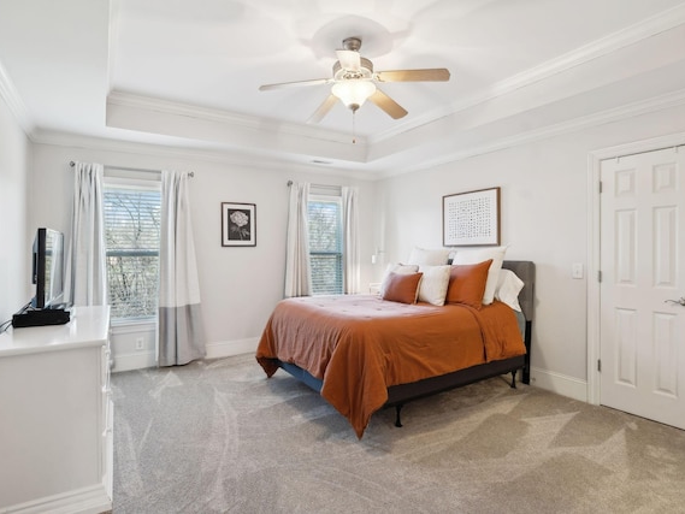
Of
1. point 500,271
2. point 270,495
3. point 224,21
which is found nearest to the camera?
point 270,495

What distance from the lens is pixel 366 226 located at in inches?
225

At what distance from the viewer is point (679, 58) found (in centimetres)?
232

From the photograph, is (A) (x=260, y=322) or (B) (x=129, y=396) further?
(A) (x=260, y=322)

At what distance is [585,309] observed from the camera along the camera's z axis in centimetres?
333

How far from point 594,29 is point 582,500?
2759 millimetres

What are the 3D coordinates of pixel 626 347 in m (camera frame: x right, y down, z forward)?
(2.25, 0.72, 3.09)

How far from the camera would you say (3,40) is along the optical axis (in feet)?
6.57

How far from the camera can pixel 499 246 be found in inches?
159

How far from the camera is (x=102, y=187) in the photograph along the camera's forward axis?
3.87 m

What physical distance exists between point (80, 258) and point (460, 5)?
387 cm

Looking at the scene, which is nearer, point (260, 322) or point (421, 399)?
point (421, 399)

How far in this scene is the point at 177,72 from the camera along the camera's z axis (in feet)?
9.83

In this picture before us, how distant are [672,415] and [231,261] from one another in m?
4.30

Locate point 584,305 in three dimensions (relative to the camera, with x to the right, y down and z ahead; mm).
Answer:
(2075, 414, 3336)

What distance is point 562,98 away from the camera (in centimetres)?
290

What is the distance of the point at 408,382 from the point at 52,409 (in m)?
2.02

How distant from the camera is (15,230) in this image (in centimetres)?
297

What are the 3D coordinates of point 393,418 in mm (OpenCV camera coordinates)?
(379, 1219, 2897)

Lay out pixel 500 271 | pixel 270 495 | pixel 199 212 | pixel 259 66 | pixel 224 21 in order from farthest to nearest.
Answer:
pixel 199 212
pixel 500 271
pixel 259 66
pixel 224 21
pixel 270 495

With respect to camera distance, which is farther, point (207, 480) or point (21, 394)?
point (207, 480)

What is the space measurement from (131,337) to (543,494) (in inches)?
154

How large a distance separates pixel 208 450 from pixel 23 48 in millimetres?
2587
